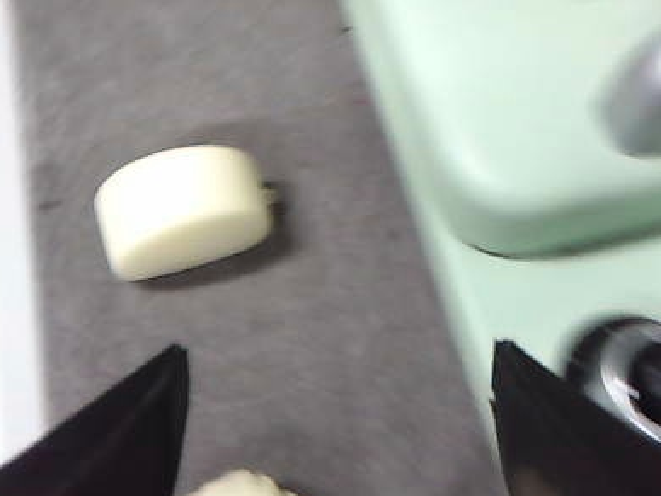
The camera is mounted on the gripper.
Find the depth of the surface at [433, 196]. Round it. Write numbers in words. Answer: twenty-five centimetres
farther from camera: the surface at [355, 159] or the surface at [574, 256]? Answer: the surface at [355, 159]
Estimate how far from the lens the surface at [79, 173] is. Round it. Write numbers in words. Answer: thirty-three centimetres
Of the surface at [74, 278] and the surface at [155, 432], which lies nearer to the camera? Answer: the surface at [155, 432]
